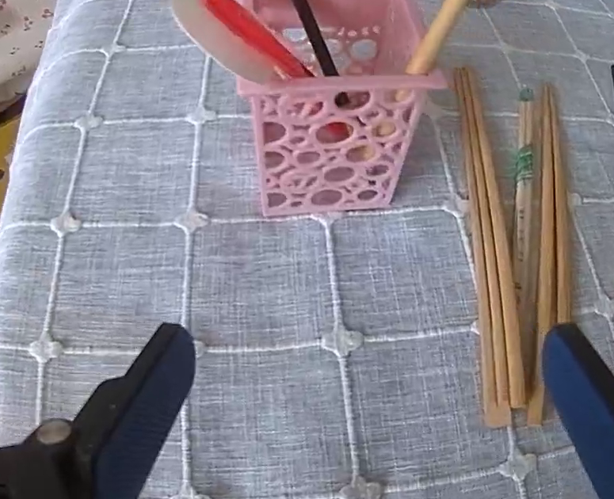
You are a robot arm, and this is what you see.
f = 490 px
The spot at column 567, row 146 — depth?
Roughly 27.6 cm
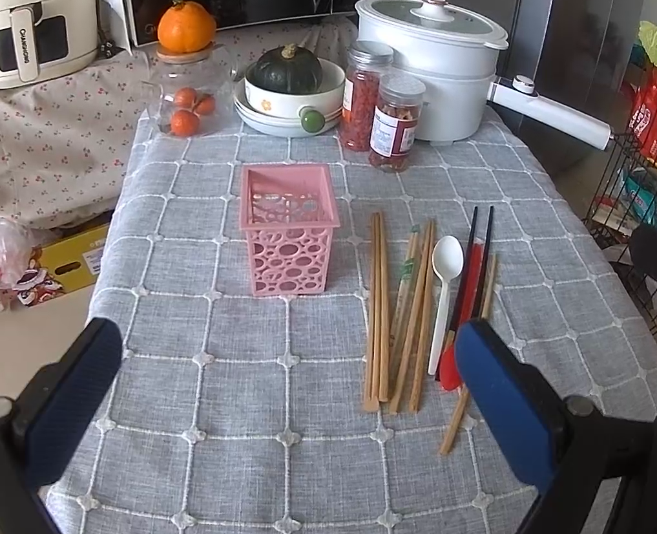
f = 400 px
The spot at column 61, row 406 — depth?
Roughly 7.0 cm
